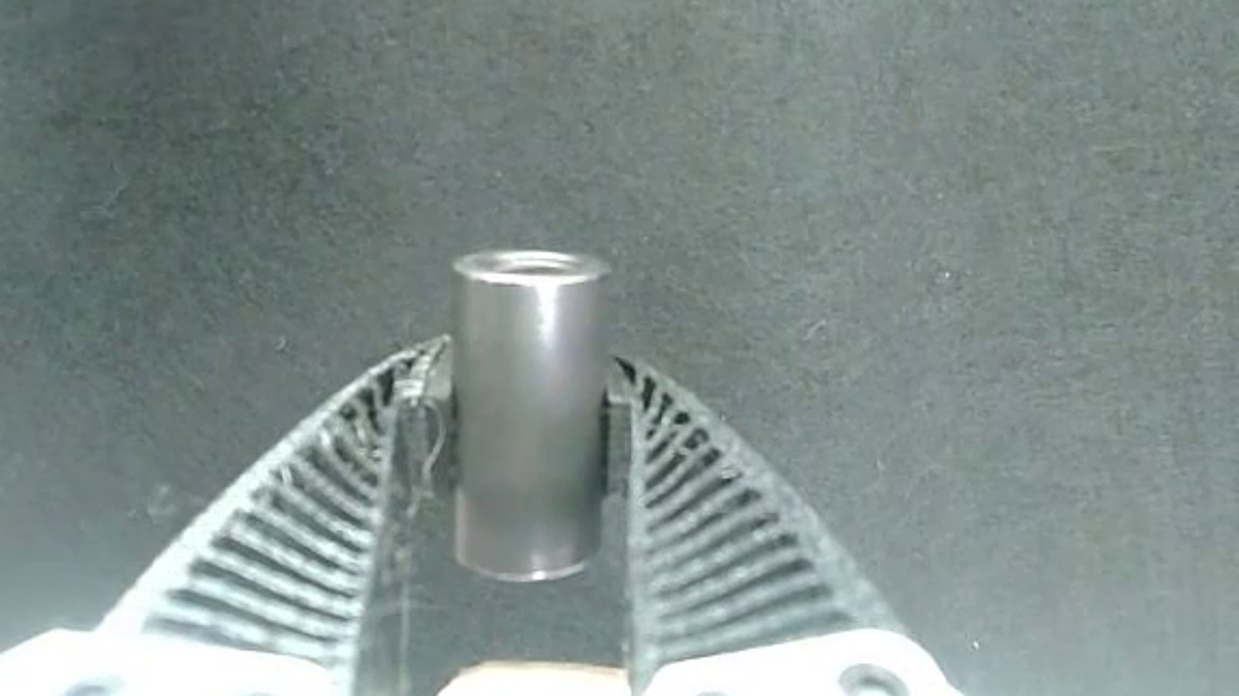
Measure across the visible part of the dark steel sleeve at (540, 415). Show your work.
True span ≈ 1.8 cm
Edges: (457, 415), (604, 415)
Apparent span = 604 − 457 = 147 px
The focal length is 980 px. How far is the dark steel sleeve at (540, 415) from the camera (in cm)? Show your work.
Depth = focal length × true span / apparent span = 980 × 1.8 / 147 = 12.0 cm
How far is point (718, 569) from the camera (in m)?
0.091
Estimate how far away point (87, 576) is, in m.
0.260
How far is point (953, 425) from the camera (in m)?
0.247
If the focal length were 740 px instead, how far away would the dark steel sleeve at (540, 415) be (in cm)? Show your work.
Depth = focal length × true span / apparent span = 740 × 1.8 / 147 = 9.1 cm
